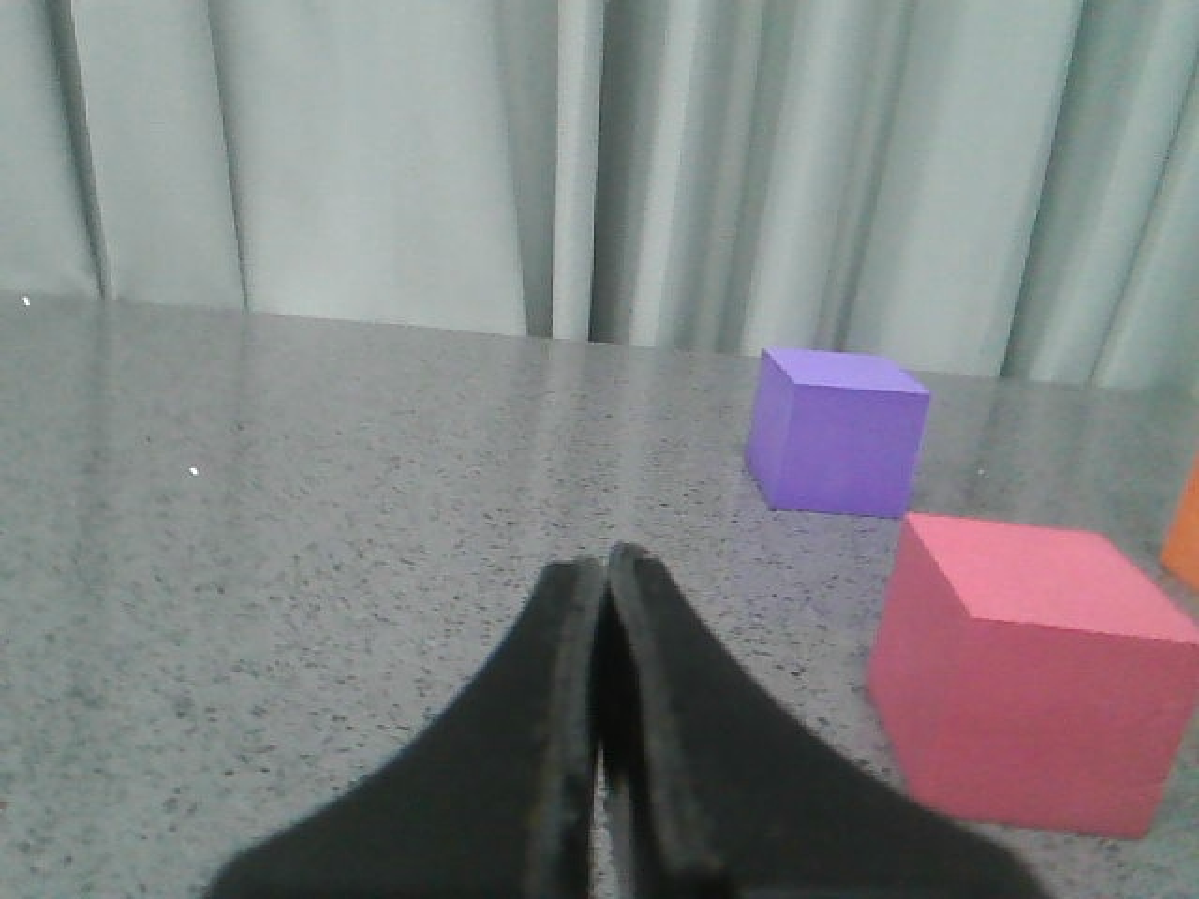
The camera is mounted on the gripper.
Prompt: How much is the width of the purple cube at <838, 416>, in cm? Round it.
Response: Approx. 8 centimetres

